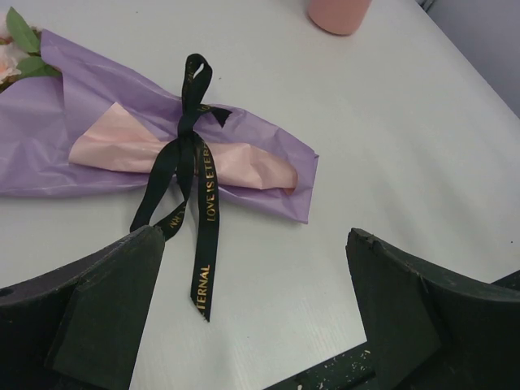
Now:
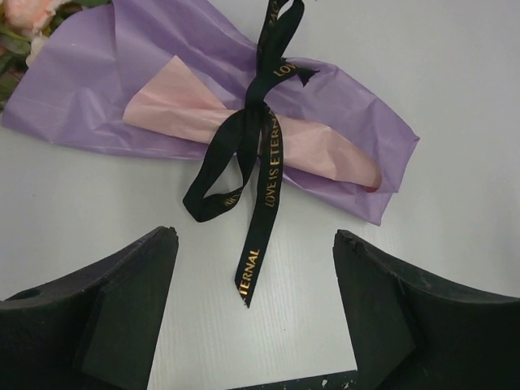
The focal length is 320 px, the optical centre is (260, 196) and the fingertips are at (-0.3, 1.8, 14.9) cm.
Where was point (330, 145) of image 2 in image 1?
[252, 159]
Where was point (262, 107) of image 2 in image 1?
[193, 134]
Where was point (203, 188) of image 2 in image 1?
[148, 212]
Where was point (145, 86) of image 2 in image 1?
[89, 129]
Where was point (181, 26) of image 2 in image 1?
[116, 90]
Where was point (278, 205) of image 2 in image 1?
[218, 217]
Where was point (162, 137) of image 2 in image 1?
[106, 173]
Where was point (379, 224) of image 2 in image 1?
[307, 222]
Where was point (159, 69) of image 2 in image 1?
[101, 114]
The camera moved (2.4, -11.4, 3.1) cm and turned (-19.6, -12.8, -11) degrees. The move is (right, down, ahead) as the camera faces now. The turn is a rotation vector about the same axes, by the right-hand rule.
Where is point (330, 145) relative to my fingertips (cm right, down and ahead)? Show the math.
Match in image 1: (252, 159)
Lens distortion: small
With the camera's turn undone = (252, 159) rotated by (19.6, 12.8, 11) degrees = (348, 43)
Parallax in y = 43 − 145 = -102 px
Pixels from centre = 43 − 196 = -153 px
Depth = (focal length × move down − pixels from centre × move ahead) ÷ parallax = (320 × (-11.4) − (-153) × 3.1) ÷ (-102) = (-3648 − (-474.3)) ÷ (-102) = -3173.7 ÷ (-102) = 31.1 cm
Right of the camera = (x − centre x) × depth ÷ focal length = (330 − 260) × 31.1 ÷ 320 = 6.8 cm
Down from the camera = (y − centre y) × depth ÷ focal length = (145 − 196) × 31.1 ÷ 320 = -5.0 cm
Offset = (right, down, depth) − fingertips = (6.8, -5.0, 31.1) − (-0.3, 1.8, 14.9) = (7.1, -6.8, 16.2) cm
Between the fingers? no
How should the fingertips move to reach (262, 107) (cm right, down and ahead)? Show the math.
Match in image 1: (193, 134)
Lens distortion: small
With the camera's turn undone = (193, 134) rotated by (19.6, 12.8, 11) degrees = (288, 3)
Parallax in y = 3 − 107 = -104 px
Pixels from centre = 3 − 196 = -193 px
Depth = (focal length × move down − pixels from centre × move ahead) ÷ parallax = (320 × (-11.4) − (-193) × 3.1) ÷ (-104) = (-3648 − (-598.3)) ÷ (-104) = -3049.7 ÷ (-104) = 29.3 cm
Right of the camera = (x − centre x) × depth ÷ focal length = (262 − 260) × 29.3 ÷ 320 = 0.2 cm
Down from the camera = (y − centre y) × depth ÷ focal length = (107 − 196) × 29.3 ÷ 320 = -8.1 cm
Offset = (right, down, depth) − fingertips = (0.2, -8.1, 29.3) − (-0.3, 1.8, 14.9) = (0.5, -9.9, 14.4) cm
Between the fingers? no
